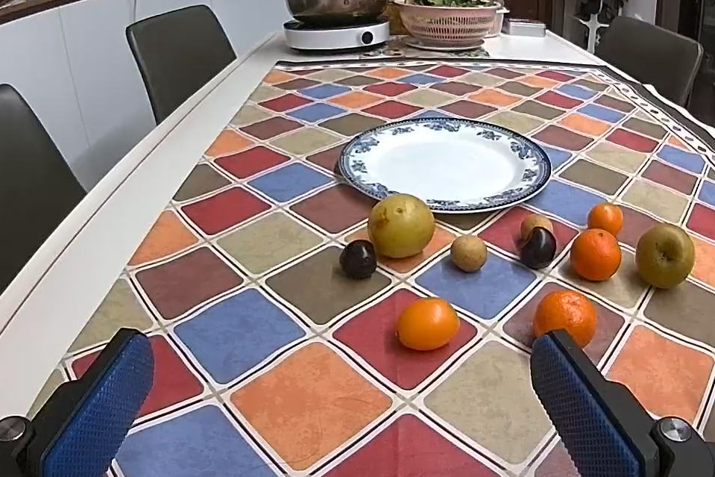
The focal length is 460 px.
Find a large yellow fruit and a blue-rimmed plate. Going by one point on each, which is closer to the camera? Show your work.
Large yellow fruit: pixel (399, 222), depth ≈ 31.4 cm
Blue-rimmed plate: pixel (461, 165), depth ≈ 46.0 cm
Comparison: 31.4 < 46.0
Closer: large yellow fruit
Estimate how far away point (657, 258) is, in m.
0.268
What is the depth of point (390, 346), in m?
0.265
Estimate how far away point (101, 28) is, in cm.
114.9
